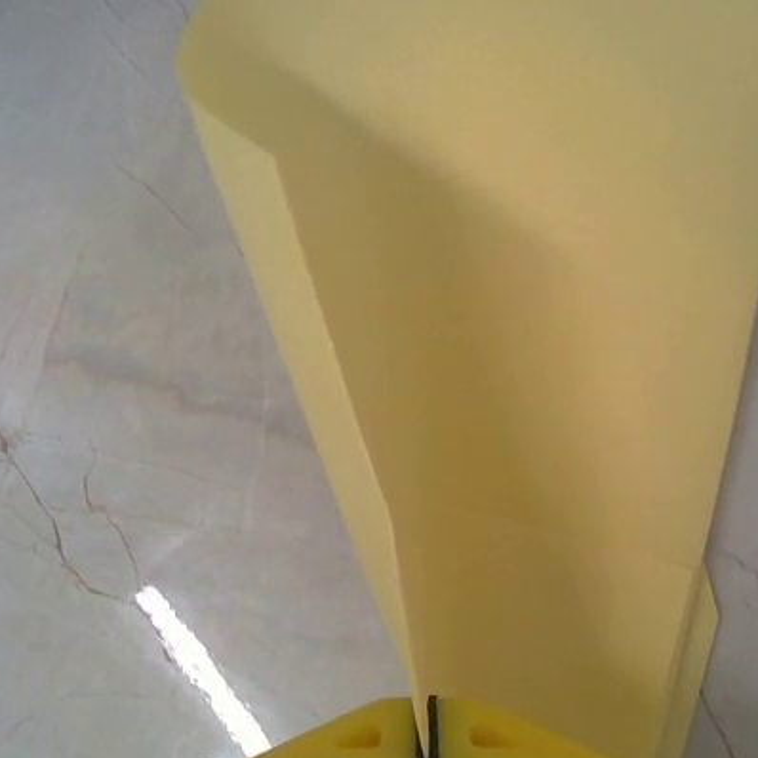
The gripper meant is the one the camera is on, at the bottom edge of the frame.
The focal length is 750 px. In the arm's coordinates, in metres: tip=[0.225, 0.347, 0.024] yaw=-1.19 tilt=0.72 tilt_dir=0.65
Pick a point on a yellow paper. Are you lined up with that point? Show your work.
Yellow paper: at (505, 208)
Going straight down, the gripper lands at: (451, 728)
Error right in the picture: about 0.010 m
Error up in the picture: about 0.077 m
Picture right, in the arm's axes = (cos(yaw), sin(yaw)) = (cos(-1.19), sin(-1.19)) = (0.372, -0.928)
Picture up, in the arm's axes = (-sin(yaw), cos(yaw)) = (0.928, 0.372)
Move = error right * picture right + error up * picture up = 0.010 * (0.372, -0.928) + 0.077 * (0.928, 0.372) = (0.075, 0.019) m
Target = tip + move = (0.225, 0.347) + (0.075, 0.019) = (0.300, 0.366) m
Length of the move = sqrt(0.075^2 + 0.019^2) = 0.077 m
Lined up (within 0.02 m)? 0.077 >= 0.02, so no
